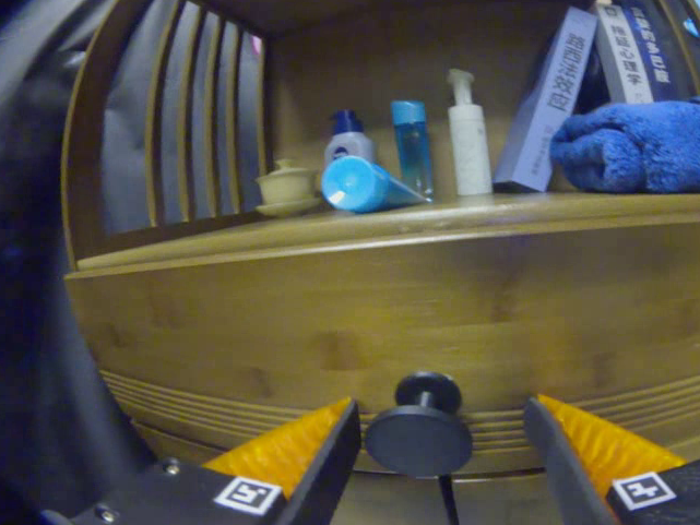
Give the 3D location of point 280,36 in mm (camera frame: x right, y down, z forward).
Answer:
(-155, -433, 489)

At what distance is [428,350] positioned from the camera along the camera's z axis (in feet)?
0.466

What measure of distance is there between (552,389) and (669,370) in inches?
2.46

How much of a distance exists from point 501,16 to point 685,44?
0.303 m

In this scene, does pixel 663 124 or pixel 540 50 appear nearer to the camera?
pixel 663 124

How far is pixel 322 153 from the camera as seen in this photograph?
1.674 feet

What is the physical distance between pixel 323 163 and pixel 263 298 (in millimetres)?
399

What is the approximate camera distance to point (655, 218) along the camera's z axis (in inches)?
4.12

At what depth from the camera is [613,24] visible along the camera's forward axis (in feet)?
0.692

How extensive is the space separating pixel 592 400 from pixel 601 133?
15.6cm

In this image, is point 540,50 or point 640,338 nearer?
point 640,338

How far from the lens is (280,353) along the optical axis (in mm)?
163

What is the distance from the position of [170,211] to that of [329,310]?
0.918ft

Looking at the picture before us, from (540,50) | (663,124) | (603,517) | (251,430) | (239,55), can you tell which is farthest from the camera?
(239,55)

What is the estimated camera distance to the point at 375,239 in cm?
14.1

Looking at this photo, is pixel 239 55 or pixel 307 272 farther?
pixel 239 55

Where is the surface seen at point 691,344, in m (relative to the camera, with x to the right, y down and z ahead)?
(0.153, 0.045, 0.104)

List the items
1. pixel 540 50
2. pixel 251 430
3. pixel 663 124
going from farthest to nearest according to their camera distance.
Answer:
pixel 540 50
pixel 251 430
pixel 663 124

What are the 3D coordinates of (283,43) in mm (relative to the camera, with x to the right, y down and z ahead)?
(-146, -417, 492)

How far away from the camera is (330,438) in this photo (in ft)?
0.368

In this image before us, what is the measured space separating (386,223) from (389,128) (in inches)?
15.27

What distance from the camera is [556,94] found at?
0.838ft

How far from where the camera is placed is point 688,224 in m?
0.098
